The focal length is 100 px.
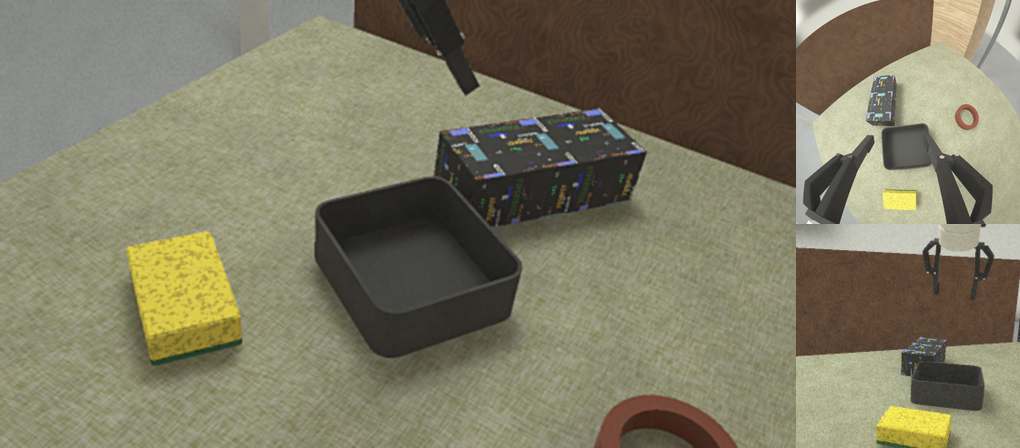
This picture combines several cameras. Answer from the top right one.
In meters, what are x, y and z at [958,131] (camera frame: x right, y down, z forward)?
(0.195, 0.075, 0.354)

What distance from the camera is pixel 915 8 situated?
359 mm

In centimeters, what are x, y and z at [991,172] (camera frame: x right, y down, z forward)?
(36.2, 25.9, 27.1)

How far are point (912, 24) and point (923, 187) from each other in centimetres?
82.8

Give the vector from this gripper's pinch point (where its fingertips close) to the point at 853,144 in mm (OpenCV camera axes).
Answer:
(-206, 95, 220)

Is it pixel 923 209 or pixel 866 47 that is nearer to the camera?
pixel 923 209

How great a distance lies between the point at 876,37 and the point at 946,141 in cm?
60.2

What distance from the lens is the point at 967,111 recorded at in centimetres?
38.2

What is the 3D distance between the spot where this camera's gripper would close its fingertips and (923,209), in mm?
353

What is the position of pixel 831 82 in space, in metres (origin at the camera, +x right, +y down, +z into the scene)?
(-0.439, -0.170, 0.442)

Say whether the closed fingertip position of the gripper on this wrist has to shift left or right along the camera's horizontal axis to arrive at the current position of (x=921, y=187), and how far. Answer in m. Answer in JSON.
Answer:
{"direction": "right", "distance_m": 0.062}

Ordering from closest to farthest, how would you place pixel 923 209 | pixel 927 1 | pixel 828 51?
pixel 923 209 → pixel 828 51 → pixel 927 1

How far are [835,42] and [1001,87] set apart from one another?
2279 millimetres

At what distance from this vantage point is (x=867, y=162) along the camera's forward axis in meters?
0.329

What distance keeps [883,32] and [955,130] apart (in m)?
0.595

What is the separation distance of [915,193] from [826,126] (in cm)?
50.0

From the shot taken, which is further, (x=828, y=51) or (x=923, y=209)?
(x=828, y=51)

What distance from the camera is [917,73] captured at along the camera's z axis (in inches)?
18.50

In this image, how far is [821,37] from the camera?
0.753 ft

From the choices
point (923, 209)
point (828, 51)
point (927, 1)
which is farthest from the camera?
point (927, 1)

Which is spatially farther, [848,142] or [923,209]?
[848,142]

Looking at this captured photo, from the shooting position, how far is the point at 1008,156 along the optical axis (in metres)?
0.279

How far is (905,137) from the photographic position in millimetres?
357

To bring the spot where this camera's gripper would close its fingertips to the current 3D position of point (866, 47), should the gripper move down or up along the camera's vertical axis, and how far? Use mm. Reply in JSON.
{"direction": "up", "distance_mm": 387}

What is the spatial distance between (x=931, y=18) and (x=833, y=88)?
797 millimetres

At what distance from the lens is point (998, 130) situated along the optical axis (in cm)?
33.5

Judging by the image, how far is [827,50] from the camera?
0.303 metres
